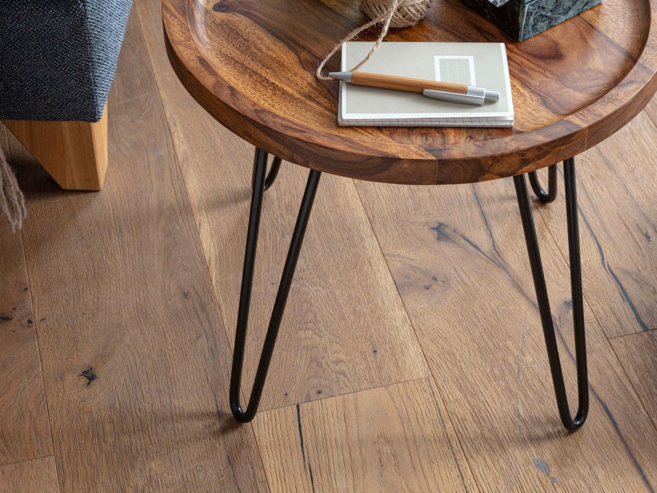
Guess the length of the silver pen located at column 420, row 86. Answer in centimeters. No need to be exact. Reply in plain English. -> In real life, the silver pen located at column 420, row 86 is about 14 centimeters long.
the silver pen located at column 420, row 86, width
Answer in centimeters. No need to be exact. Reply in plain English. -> The silver pen located at column 420, row 86 is approximately 1 centimeter in width.
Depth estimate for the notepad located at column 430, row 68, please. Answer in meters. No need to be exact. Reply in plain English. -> The distance from the camera to the notepad located at column 430, row 68 is 1.21 meters.
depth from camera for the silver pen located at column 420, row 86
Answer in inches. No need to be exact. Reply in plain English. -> Along the camera's viewing axis, the silver pen located at column 420, row 86 is 47 inches out.
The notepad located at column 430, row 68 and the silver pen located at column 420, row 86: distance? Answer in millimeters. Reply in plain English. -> Straight-line distance, the notepad located at column 430, row 68 to the silver pen located at column 420, row 86: 30 millimeters.
